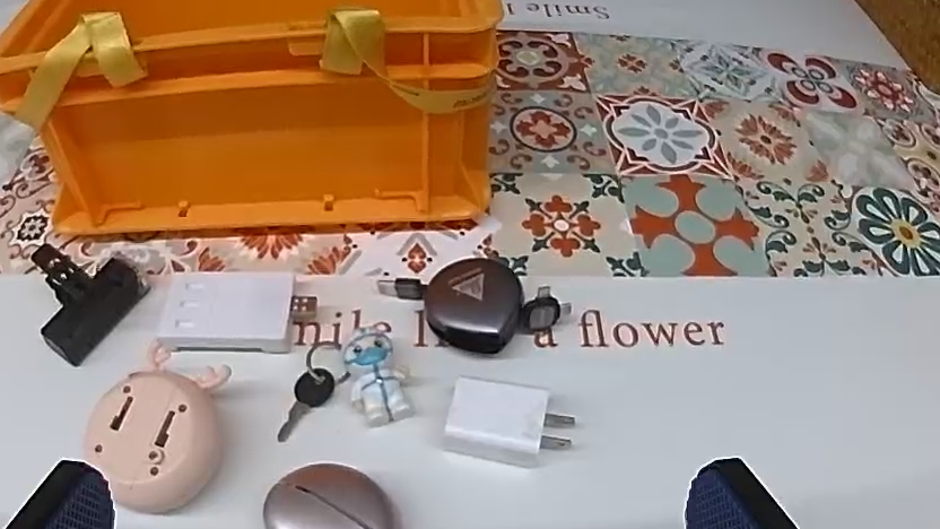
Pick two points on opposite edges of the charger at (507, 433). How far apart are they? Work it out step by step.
Real size ~ 3.8 cm
Endpoints: (503, 462), (516, 384)
Size in the image = sqrt((516 - 503)**2 + (462 - 384)**2) = 79 px
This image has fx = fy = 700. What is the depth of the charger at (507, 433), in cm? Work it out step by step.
Depth = focal length * real size / size in the image = 700 * 3.8 / 79 = 33.7 cm
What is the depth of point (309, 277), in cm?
41.4
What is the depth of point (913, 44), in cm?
57.6
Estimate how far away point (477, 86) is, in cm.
36.0
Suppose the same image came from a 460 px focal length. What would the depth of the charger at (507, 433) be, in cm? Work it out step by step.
Depth = focal length * real size / size in the image = 460 * 3.8 / 79 = 22.1 cm
